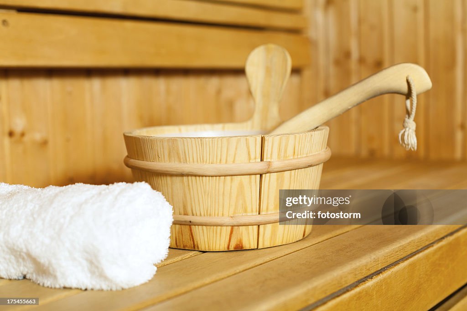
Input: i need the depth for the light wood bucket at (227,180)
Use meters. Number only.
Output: 0.913
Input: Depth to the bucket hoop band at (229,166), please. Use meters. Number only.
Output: 0.901
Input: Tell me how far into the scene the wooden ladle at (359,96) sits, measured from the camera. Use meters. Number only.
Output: 0.995
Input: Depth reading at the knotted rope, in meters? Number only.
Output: 0.975
